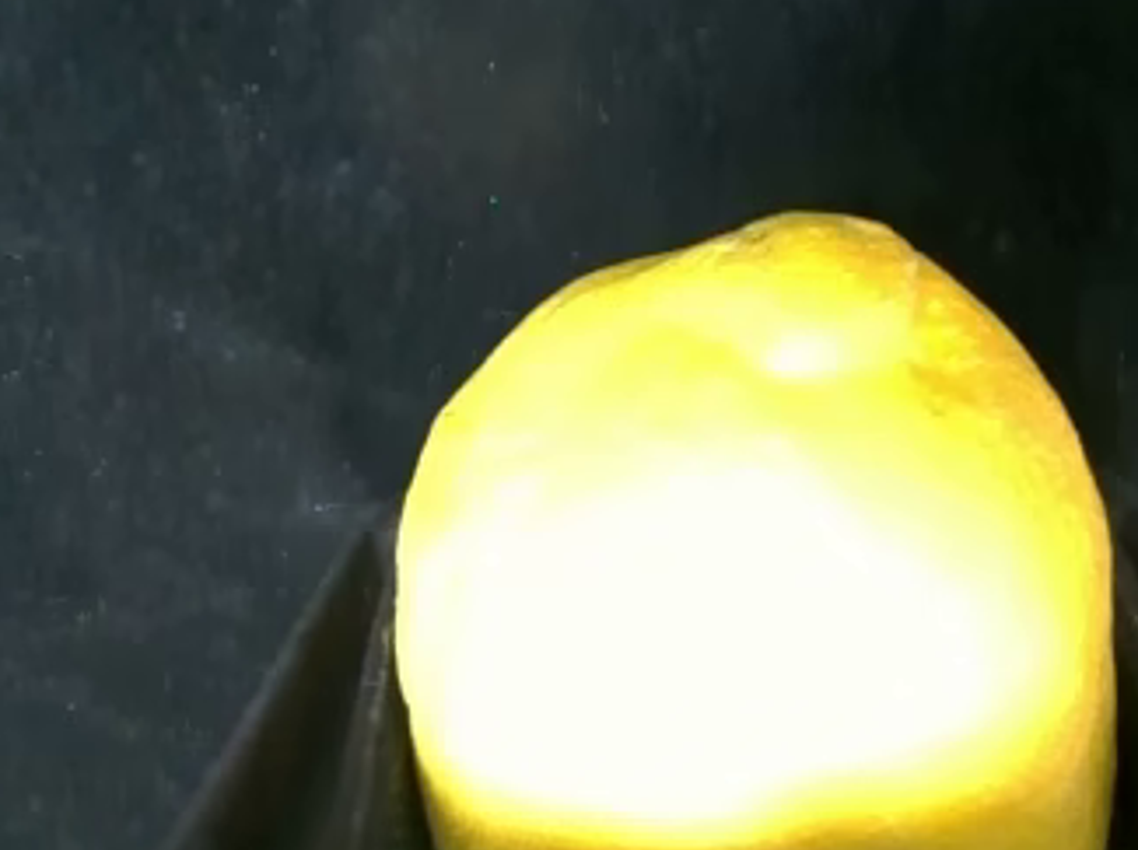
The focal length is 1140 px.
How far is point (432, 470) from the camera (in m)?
0.09
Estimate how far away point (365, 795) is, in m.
0.08
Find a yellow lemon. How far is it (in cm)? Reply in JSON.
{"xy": [758, 550], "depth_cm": 7.8}
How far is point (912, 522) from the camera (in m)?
0.08
